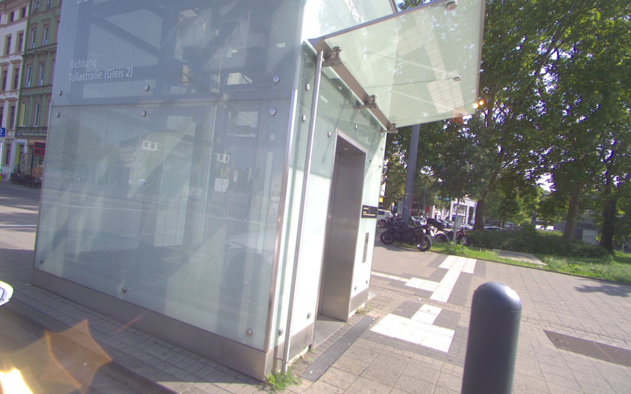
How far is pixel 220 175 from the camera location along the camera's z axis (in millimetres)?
2741

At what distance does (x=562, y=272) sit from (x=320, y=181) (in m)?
11.0

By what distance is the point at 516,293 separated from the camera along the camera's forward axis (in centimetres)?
713

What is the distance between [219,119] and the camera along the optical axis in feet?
8.95

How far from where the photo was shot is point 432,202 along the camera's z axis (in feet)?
220

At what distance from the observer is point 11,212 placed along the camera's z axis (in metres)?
11.1

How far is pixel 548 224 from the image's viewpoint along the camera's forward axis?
102ft

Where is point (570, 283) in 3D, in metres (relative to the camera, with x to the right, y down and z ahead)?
(6.99, 2.06, 8.95)

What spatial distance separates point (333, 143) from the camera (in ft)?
10.3

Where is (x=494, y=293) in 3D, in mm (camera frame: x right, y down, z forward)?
(3826, 1812, 7002)

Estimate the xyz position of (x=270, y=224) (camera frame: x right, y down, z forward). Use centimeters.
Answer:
(-36, 14, 250)

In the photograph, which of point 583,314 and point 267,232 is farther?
point 583,314

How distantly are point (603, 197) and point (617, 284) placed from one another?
25.4 m

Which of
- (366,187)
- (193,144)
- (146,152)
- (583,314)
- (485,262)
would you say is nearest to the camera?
(193,144)

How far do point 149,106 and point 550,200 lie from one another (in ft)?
121

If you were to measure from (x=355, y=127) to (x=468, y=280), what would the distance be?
590 cm

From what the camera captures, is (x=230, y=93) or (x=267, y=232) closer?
(x=267, y=232)

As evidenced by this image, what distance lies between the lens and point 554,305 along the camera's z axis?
6.47m

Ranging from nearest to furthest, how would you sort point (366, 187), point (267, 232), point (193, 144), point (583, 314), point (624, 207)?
1. point (267, 232)
2. point (193, 144)
3. point (366, 187)
4. point (583, 314)
5. point (624, 207)

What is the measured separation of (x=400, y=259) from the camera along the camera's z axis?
32.4 feet

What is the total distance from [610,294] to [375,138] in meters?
8.15

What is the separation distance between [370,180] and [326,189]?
1.37m

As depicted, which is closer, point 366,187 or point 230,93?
point 230,93
